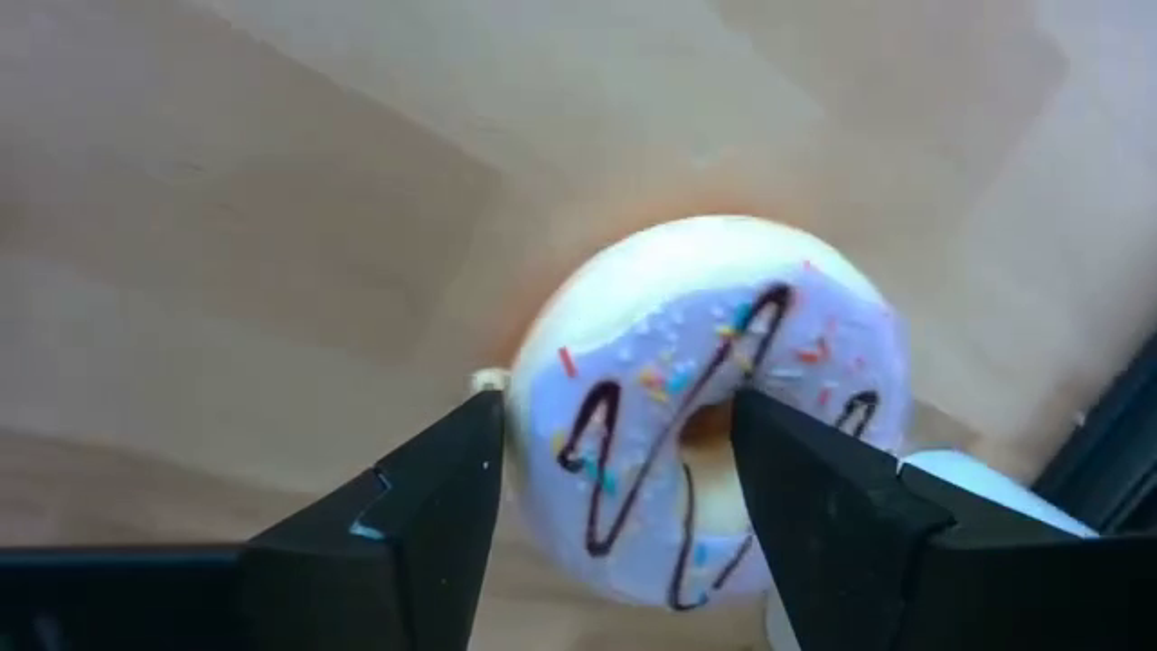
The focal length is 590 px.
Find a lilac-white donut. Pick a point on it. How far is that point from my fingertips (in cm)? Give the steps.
Where the fingertips would meet: pixel (633, 427), depth: about 10.9 cm
Lilac-white donut: pixel (720, 304), depth: about 9.6 cm
Ahead = object depth - fingertip depth = 9.6 - 10.9 = -1.3 cm
Right of the fingertips: about 1.3 cm
Down from the fingertips: about -2.2 cm
Distance = sqrt(ahead^2 + right^2 + down^2) = sqrt((-1.3)^2 + 1.3^2 + (-2.2)^2) = 2.9 cm
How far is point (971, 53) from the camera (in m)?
0.138
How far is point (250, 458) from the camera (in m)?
0.114
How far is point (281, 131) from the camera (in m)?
0.096
